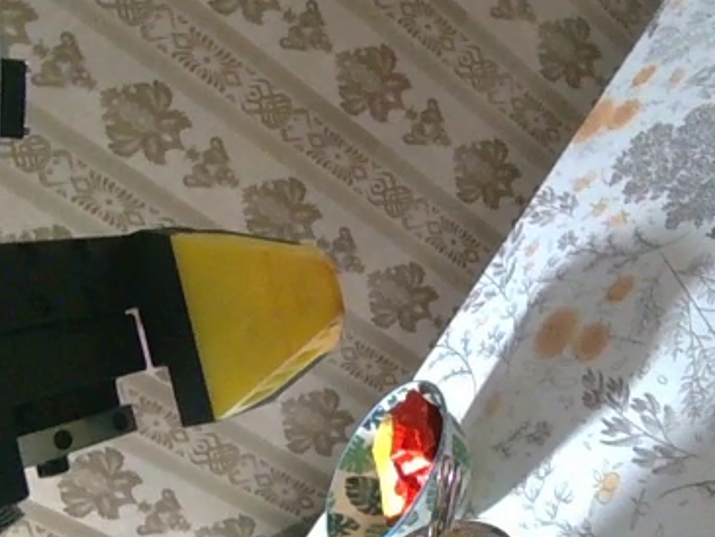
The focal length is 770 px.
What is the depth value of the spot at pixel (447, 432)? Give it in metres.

Approx. 0.454 m.

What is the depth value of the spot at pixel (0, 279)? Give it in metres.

Approx. 0.208 m.

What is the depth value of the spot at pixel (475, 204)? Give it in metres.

Approx. 0.725 m.

